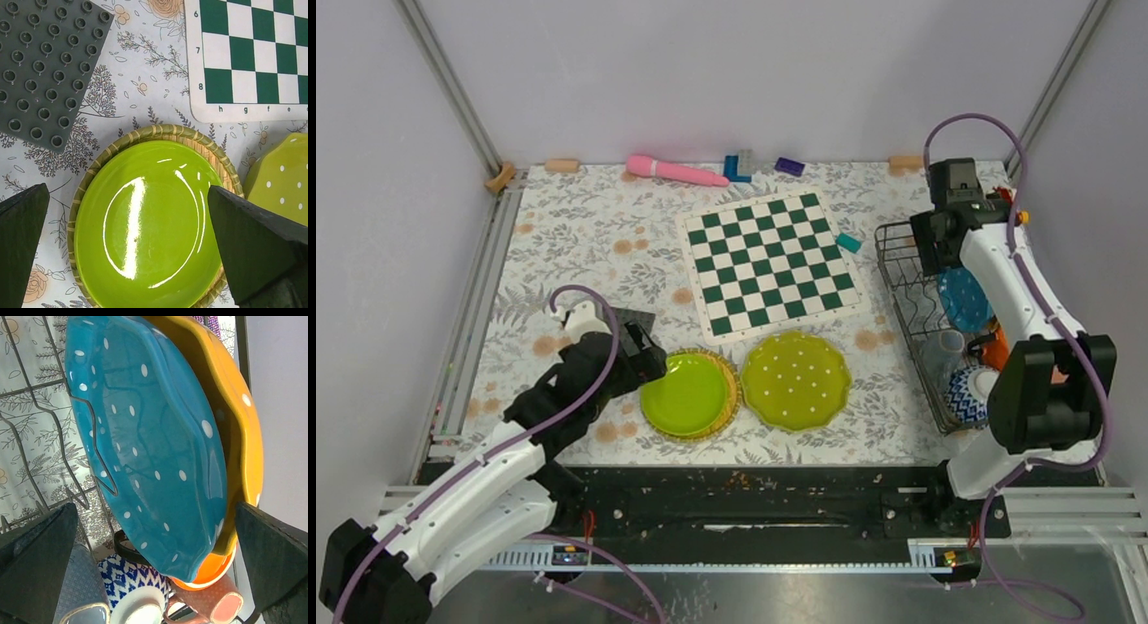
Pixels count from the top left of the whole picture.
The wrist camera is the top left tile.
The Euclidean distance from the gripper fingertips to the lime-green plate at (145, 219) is 9.8 centimetres.
